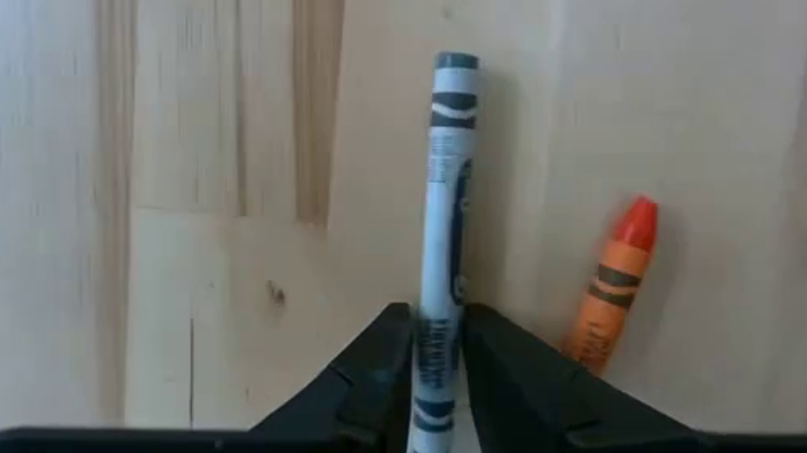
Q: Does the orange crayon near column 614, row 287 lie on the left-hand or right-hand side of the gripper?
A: right
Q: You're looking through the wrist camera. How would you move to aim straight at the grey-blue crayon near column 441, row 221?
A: 2 mm left and 27 mm up
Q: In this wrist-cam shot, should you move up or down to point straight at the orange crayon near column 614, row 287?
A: up
